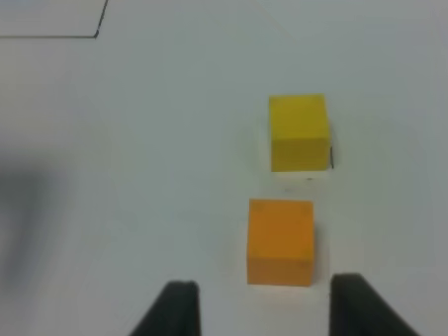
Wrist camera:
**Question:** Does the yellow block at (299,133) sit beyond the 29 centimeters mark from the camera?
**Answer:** Yes.

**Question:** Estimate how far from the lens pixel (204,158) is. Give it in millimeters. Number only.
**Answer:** 444

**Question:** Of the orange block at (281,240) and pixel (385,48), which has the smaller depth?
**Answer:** orange block at (281,240)

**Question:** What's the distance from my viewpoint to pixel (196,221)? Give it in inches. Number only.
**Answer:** 16.2

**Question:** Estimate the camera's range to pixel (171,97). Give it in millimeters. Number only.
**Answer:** 481

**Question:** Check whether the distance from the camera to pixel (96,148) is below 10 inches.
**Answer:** No.

